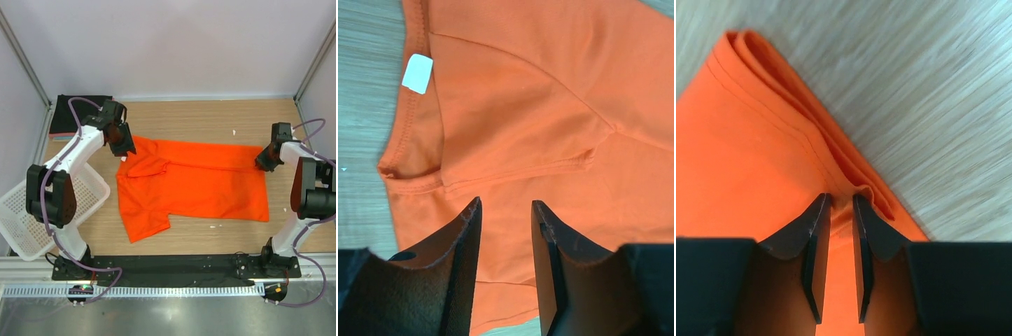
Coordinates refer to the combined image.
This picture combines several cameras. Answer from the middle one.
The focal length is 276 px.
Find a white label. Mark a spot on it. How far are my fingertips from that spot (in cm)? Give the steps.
Where the fingertips would meet: at (508, 203), depth ≈ 14.9 cm
White label: at (418, 72), depth ≈ 20.4 cm
Ahead = object depth − fingertip depth = 20.4 − 14.9 = 5.5 cm
Right of the fingertips ≈ -6.9 cm
Down from the fingertips ≈ -9.1 cm
Total distance = √(ahead² + right² + down²) = √(5.5² + (-6.9)² + (-9.1)²) = 12.7 cm
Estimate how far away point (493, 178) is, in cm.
26.8
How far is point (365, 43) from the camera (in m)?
0.189
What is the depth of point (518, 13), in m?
0.209
